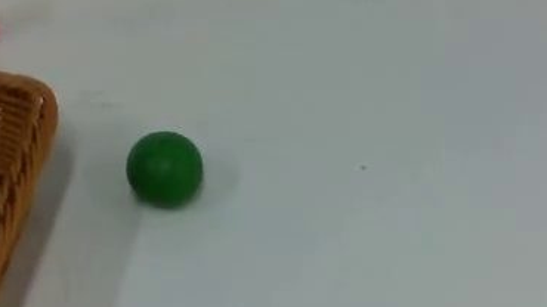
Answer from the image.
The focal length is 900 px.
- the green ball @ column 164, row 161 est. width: 0.043 m
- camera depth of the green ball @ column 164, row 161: 0.490 m
